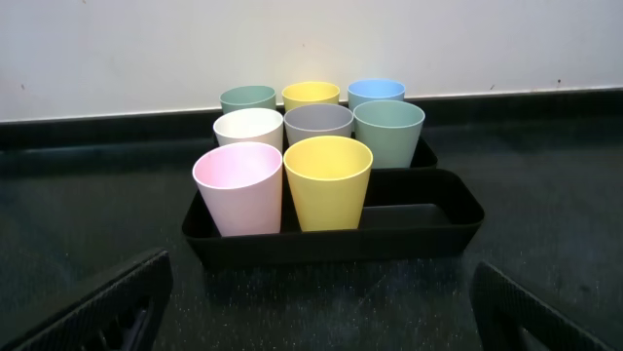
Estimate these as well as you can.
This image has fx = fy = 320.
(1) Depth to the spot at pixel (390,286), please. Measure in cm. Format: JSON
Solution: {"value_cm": 27.1}
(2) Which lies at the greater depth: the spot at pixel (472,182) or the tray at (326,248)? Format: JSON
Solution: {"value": "spot at pixel (472,182)"}
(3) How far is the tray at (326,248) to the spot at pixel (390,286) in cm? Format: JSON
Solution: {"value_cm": 6.3}
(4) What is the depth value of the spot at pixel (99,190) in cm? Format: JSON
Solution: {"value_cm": 42.6}
